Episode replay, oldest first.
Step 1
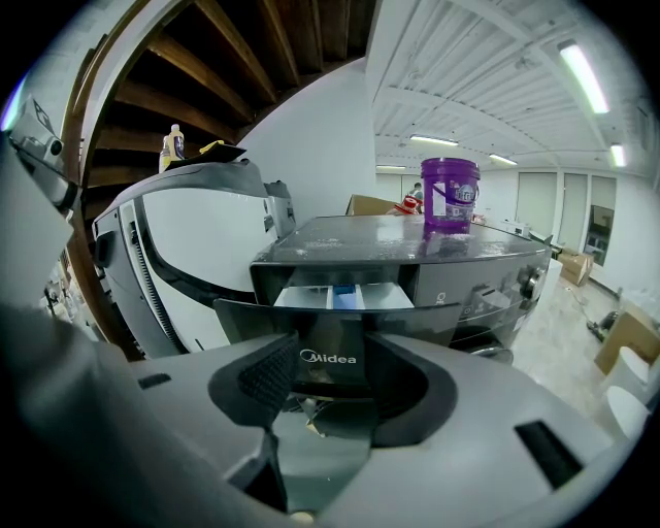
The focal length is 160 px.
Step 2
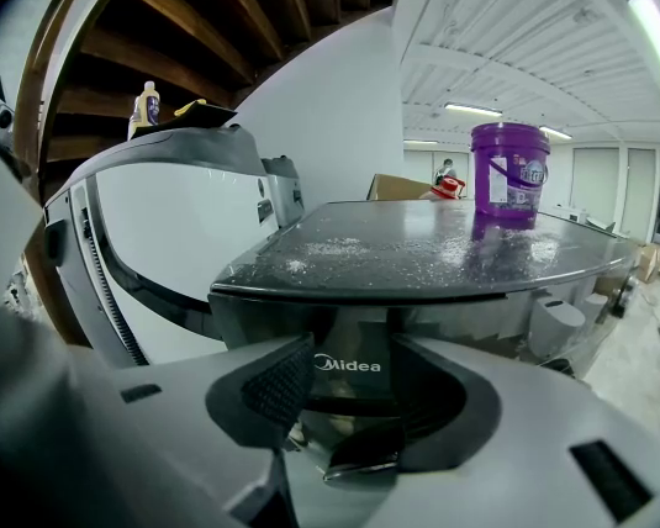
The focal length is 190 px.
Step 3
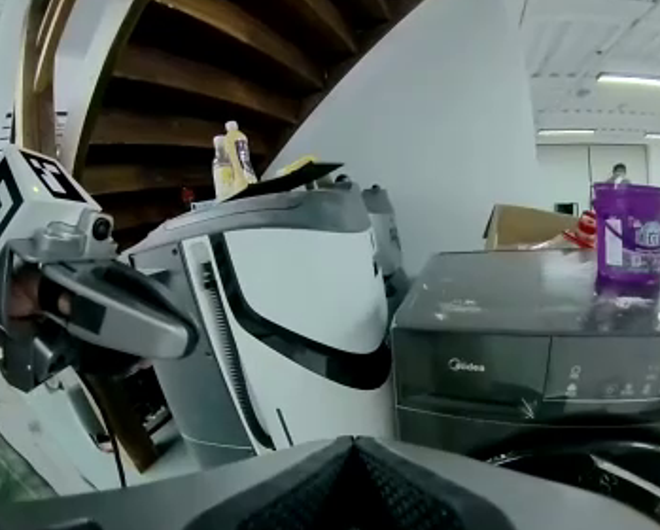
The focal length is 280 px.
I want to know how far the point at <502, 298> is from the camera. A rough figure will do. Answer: approx. 0.41m
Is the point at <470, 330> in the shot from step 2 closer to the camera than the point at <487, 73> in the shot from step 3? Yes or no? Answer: yes
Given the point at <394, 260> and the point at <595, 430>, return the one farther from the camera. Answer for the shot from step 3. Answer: the point at <394, 260>
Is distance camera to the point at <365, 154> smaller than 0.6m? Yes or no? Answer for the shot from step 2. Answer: no
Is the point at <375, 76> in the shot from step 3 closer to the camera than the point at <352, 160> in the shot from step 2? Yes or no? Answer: no
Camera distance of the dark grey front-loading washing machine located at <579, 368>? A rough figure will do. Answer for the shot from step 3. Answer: approx. 0.26m
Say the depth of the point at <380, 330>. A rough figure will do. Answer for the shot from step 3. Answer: approx. 0.72m
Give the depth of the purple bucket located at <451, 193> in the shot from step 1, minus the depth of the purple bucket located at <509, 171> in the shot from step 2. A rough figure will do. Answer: 0.10m
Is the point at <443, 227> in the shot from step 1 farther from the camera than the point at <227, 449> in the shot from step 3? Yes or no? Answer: no
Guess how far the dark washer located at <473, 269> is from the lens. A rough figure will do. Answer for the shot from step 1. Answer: approx. 0.16m
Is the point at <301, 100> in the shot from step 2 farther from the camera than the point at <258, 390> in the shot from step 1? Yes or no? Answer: yes
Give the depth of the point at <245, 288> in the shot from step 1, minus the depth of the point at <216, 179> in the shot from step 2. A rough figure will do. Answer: 0.09m
